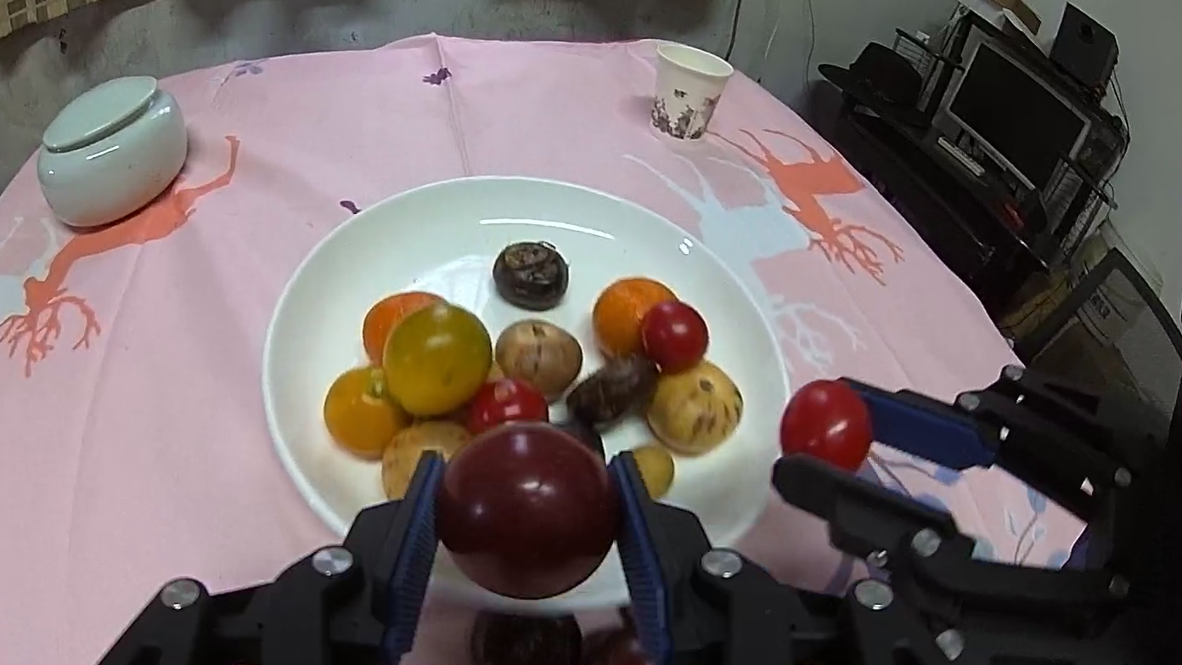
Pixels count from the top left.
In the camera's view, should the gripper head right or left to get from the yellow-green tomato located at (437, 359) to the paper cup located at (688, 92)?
Right.
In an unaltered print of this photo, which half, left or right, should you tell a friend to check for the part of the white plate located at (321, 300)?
Left.
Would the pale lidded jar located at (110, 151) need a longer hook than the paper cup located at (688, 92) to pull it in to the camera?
No.
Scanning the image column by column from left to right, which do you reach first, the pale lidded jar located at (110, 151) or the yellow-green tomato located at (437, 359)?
The pale lidded jar.
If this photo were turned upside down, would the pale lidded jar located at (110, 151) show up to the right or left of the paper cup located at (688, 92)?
Right.
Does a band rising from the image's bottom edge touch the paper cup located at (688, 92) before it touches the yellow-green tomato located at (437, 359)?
No.
